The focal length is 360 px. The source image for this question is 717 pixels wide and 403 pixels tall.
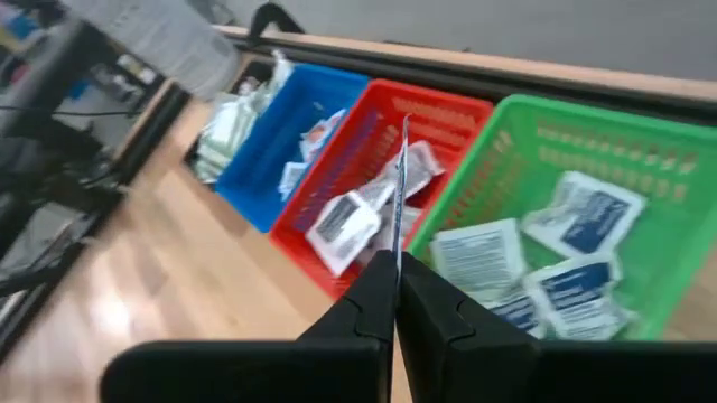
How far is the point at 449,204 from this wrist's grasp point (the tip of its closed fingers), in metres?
0.113

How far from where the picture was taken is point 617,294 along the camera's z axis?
7.39 inches

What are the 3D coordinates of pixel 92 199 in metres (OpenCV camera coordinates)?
(-0.458, -0.006, 0.618)

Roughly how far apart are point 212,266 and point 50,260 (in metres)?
0.435

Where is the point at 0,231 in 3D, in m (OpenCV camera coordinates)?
(-0.566, 0.044, 0.568)

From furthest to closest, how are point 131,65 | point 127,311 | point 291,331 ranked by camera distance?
point 131,65
point 127,311
point 291,331

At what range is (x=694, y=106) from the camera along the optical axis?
19.6cm

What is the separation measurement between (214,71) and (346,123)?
0.375 metres

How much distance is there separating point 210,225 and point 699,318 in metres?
0.438

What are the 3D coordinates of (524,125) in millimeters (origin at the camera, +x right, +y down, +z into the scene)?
(100, -47, 218)

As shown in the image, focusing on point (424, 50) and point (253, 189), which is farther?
point (253, 189)

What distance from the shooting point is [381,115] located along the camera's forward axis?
30.3cm

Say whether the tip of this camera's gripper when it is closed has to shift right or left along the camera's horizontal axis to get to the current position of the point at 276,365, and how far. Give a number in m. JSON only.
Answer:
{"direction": "left", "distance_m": 0.019}

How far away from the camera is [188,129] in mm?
601

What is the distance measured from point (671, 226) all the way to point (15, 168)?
755 millimetres

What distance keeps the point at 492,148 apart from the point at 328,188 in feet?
0.439

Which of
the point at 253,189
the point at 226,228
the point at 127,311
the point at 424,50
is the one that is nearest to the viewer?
the point at 424,50

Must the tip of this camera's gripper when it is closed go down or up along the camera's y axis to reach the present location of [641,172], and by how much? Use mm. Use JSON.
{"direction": "up", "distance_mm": 35}

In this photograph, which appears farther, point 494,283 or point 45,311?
point 45,311

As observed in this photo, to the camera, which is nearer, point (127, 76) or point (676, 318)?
point (676, 318)

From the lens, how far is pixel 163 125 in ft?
2.124

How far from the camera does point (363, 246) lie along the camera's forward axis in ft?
0.834

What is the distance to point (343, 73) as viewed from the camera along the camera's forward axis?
1.037 ft

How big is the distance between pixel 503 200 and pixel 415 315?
18.3cm

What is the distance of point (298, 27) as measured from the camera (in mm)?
571

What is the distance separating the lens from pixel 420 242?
20.8cm

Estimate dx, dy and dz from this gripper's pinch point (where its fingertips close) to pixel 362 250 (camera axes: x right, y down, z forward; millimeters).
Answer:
(-8, 16, 156)
